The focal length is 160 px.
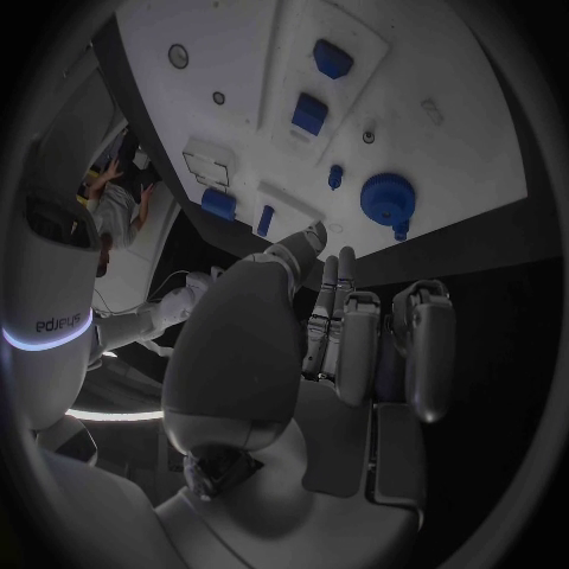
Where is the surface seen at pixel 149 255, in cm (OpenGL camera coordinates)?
(-141.6, 24.7, -131.3)

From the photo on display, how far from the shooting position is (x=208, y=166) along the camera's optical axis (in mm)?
180

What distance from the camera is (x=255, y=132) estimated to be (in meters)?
0.132

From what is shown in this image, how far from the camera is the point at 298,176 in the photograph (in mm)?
182

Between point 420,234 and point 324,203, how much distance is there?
0.139 m

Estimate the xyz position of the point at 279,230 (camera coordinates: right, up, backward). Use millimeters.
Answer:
(-16, 83, -301)

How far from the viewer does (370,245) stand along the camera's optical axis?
10.12 inches

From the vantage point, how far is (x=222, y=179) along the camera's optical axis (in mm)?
201

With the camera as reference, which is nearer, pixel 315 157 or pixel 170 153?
pixel 315 157

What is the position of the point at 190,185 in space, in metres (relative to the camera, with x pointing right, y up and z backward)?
(-0.195, 0.161, -0.269)

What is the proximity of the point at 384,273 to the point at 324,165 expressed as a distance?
261 millimetres

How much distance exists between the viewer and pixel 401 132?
3.46 inches

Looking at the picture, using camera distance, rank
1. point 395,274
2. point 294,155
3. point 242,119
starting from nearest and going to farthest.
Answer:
point 242,119
point 294,155
point 395,274

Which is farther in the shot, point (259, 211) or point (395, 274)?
point (395, 274)

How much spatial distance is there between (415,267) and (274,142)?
29.0 cm

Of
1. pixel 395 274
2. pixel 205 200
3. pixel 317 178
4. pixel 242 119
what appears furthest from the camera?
pixel 395 274

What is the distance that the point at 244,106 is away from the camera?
0.107m

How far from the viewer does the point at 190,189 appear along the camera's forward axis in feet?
0.927

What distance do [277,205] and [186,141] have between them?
155mm

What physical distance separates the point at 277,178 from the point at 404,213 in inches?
6.26

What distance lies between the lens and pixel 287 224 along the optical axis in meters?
0.270

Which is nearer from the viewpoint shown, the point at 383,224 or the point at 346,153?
the point at 346,153

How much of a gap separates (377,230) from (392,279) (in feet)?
0.564
